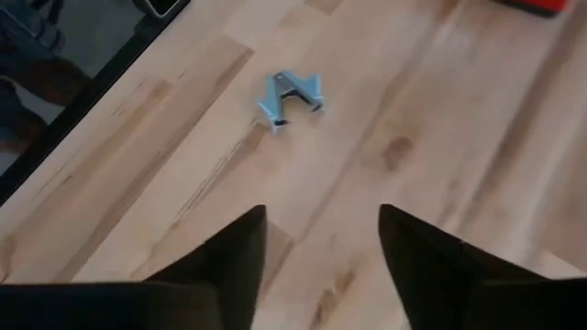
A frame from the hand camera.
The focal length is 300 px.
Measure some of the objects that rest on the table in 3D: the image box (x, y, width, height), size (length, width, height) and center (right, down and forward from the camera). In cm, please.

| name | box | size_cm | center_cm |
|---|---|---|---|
| blue metal bracket | [258, 71, 66, 62] | [5.0, 4.9, 3.1] | [-0.3, -5.5, 24.5] |

